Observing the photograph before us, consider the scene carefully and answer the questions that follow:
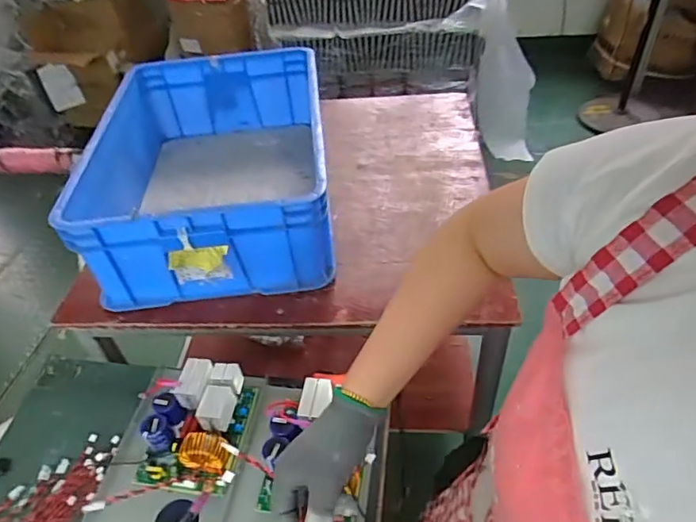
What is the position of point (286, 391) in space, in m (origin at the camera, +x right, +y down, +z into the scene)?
(-0.089, 0.189, 0.755)

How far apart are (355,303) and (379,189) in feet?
1.066

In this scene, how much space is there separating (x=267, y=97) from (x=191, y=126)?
0.210 meters

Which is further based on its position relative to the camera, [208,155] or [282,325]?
[208,155]

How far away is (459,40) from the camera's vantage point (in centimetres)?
225.8

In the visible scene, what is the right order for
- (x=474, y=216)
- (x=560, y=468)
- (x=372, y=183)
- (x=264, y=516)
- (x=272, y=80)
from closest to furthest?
(x=560, y=468)
(x=474, y=216)
(x=264, y=516)
(x=372, y=183)
(x=272, y=80)

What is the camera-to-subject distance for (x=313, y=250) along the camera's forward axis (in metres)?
0.909

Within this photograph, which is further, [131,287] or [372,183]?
[372,183]

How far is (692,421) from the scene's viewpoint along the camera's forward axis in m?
0.235

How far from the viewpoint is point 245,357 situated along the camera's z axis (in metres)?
1.326

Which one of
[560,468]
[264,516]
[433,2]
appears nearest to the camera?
[560,468]

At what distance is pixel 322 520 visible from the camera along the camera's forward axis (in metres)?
0.445

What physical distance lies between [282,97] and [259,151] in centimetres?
15.5

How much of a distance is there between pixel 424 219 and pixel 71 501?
29.42 inches

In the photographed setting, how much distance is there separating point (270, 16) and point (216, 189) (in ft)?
4.947

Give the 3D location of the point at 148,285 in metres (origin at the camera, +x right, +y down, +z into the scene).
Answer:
(-0.335, 0.042, 0.876)

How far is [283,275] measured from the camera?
34.99 inches

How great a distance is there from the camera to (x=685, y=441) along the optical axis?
23.6 centimetres

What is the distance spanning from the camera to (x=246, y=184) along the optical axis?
1.157 metres

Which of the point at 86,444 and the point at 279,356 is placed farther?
the point at 279,356

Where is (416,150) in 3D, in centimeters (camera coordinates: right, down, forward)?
(16.0, -26.0, 122.7)

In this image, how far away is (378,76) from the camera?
93.28 inches

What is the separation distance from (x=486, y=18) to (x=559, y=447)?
232.1 cm
